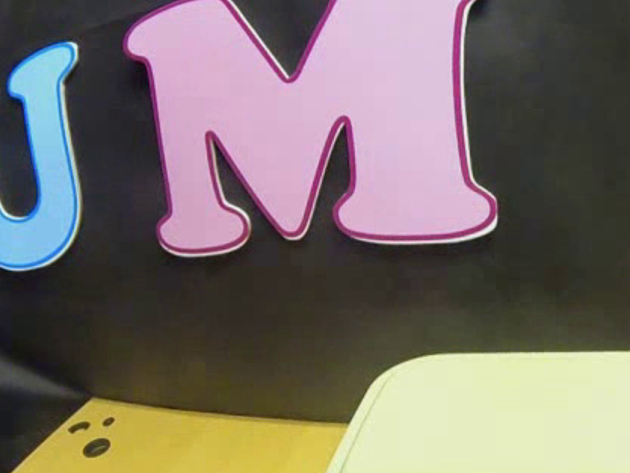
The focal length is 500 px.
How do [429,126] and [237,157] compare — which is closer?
[429,126]

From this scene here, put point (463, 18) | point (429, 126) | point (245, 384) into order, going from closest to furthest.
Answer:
point (463, 18), point (429, 126), point (245, 384)

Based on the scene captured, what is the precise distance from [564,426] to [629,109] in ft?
0.98

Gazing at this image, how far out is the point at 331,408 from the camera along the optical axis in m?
0.61

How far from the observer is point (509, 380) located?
0.24m

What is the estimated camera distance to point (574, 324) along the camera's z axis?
0.42 metres

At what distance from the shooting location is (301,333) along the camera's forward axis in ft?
1.79

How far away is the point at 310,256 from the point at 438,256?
129 millimetres

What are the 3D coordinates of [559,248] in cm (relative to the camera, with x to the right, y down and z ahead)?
(21.7, 0.8, 39.6)

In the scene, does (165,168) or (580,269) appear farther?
(165,168)

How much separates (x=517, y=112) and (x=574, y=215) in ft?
0.38

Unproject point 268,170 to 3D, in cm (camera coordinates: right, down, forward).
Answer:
(-4.7, -7.1, 45.9)

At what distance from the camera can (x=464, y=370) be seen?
0.26m

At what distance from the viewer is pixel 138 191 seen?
51.7cm

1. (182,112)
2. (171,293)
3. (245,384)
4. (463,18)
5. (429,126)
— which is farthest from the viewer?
(245,384)

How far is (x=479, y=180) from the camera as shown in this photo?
1.298ft

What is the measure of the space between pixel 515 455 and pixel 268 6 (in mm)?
430

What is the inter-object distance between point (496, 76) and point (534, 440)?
31.1cm

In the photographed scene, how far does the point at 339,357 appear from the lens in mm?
551

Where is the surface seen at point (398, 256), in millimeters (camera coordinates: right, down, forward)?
(79, 21, 456)

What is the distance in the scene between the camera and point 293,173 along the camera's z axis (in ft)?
1.48

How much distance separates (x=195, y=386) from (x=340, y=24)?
56.8cm

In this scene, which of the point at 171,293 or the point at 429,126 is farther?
the point at 171,293
